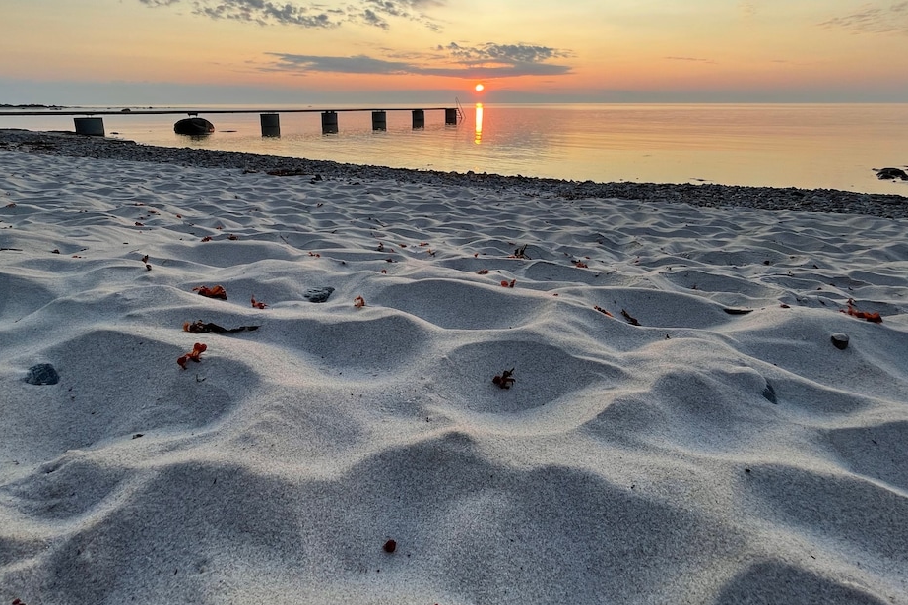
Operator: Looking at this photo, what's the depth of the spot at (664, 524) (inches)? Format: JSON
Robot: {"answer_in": 36.9}
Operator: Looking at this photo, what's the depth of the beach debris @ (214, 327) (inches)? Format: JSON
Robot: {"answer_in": 43.9}
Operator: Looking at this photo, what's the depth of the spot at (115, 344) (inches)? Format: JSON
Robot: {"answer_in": 42.0}
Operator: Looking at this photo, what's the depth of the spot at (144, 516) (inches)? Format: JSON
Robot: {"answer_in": 36.5}
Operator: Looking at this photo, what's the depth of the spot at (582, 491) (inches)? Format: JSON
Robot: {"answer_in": 37.6}
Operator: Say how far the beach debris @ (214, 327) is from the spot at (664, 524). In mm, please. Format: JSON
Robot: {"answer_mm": 757}
